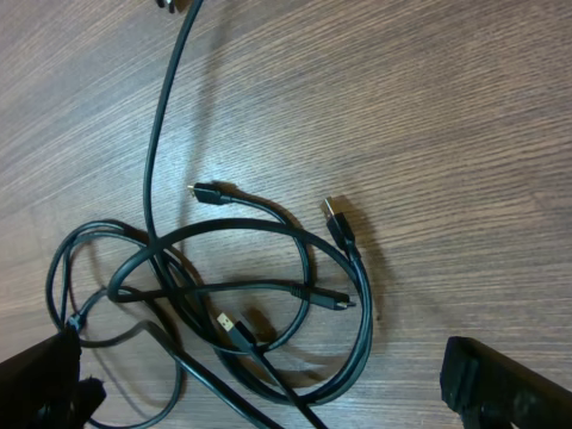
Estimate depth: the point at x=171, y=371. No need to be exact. 32 cm
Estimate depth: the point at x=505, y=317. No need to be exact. 21 cm
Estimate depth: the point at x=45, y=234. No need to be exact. 36 cm
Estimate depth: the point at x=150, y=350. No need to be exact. 32 cm
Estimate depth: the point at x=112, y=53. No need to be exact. 29 cm
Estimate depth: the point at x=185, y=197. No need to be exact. 28 cm
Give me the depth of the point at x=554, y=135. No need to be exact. 19 cm
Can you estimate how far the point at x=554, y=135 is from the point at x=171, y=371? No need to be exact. 31 cm
